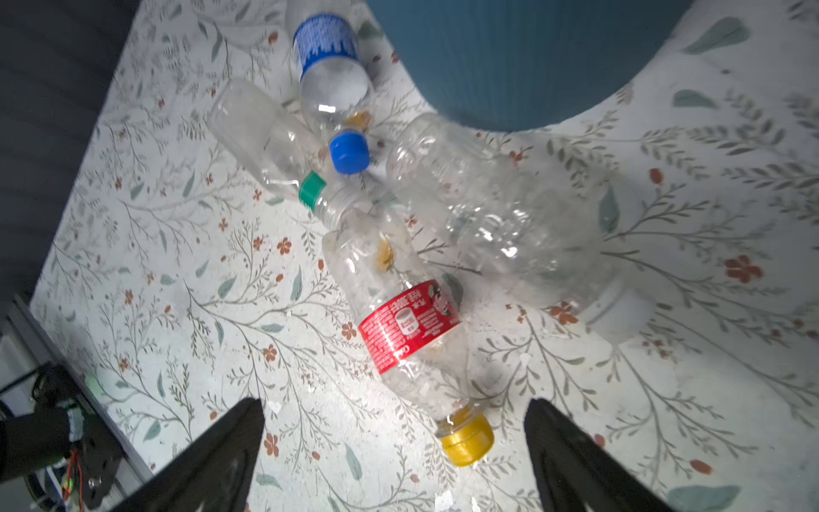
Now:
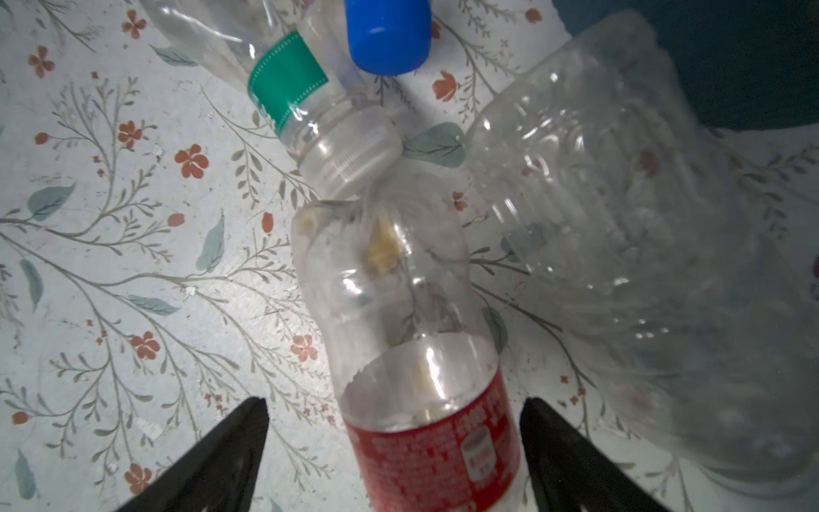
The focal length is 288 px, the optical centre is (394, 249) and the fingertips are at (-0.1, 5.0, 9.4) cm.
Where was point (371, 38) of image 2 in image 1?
[341, 160]
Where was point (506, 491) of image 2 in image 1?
[429, 342]
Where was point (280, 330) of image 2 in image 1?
[334, 323]
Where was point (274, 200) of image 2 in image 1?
[321, 251]
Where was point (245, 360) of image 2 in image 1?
[319, 348]
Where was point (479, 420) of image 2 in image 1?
[404, 304]
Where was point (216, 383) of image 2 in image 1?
[306, 366]
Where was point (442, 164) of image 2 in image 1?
[398, 203]
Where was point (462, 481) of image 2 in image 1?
[399, 335]
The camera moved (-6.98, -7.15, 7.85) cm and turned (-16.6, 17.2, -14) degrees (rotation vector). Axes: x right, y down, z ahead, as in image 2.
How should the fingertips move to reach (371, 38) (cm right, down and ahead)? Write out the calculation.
Same point in image 1: (341, 160)
Lens distortion: small
With the camera's turn undone = (341, 160) rotated by (16.6, -17.2, 14) degrees = (269, 14)
Shift in x = 269 - 371 = -102 px
Pixels from centre = 269 - 394 = -125 px
Depth = (focal length * move right - pixels from centre * move ahead) / shift = (288 * (-6.98) - (-125) * 7.85) / (-102) = (-2010.24 - (-981.25)) / (-102) = -1028.99 / (-102) = 10.1 cm
Right of the camera ~ -0.8 cm
Down from the camera ~ -7.0 cm
Offset = (right, down, depth) - fingertips = (-0.8, -7.0, 10.1) - (-0.1, 5.0, 9.4) = (-0.7, -12.0, 0.7) cm
Would the fingertips close on that exact spot? no
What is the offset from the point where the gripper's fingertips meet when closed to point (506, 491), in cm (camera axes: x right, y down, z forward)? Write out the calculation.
Same point in image 1: (429, 342)
Lens distortion: small
With the camera's turn undone = (429, 342) rotated by (16.6, -17.2, 14) degrees = (330, 252)
Shift in y = 252 - 491 = -239 px
Pixels from centre = 252 - 249 = 3 px
Depth = (focal length * move down - pixels from centre * move ahead) / shift = (288 * (-7.15) - 3 * 7.85) / (-239) = (-2059.2 - 23.55) / (-239) = -2082.75 / (-239) = 8.7 cm
Right of the camera ~ 3.4 cm
Down from the camera ~ 6.9 cm
Offset = (right, down, depth) - fingertips = (3.4, 6.9, 8.7) - (-0.1, 5.0, 9.4) = (3.5, 1.9, -0.7) cm
Would the fingertips close on that exact spot? maybe
